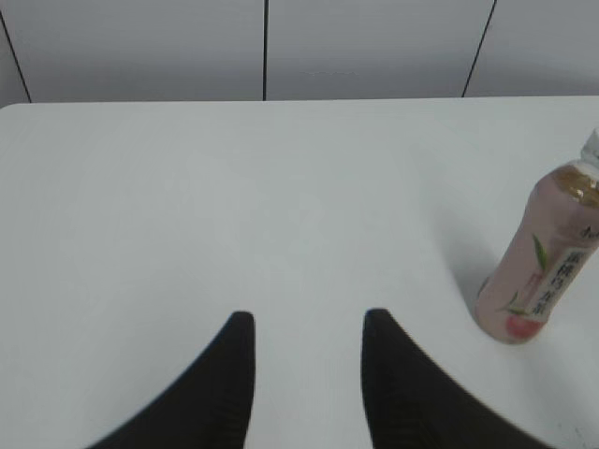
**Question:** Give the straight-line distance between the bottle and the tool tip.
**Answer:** 30.6 centimeters.

